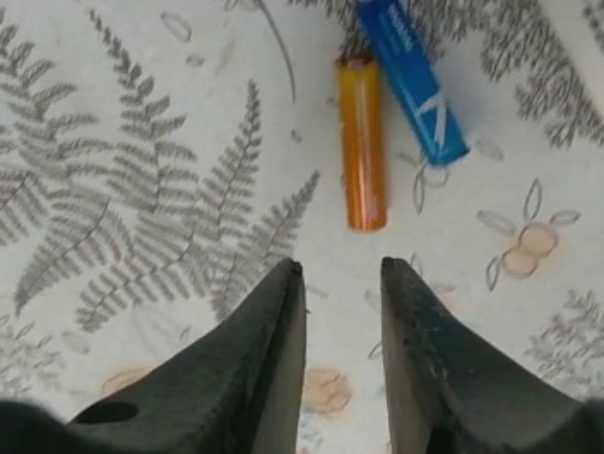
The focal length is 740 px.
In this picture, how far from the camera is the surface at [592, 208], in millimetres?
178 mm.
In this picture, how far from the camera is the surface at [459, 67], in millimetres?
169 mm.
In this picture, how far from the camera is the surface at [582, 26], in millimetres?
155 mm.
In this picture, how far from the camera is the surface at [117, 53], in millimetres?
187 mm.
In this picture, how far from the camera is the surface at [214, 353], in millimetres?
97 mm.
In this picture, how far from the camera is the surface at [28, 208], in millimetres?
216 mm.
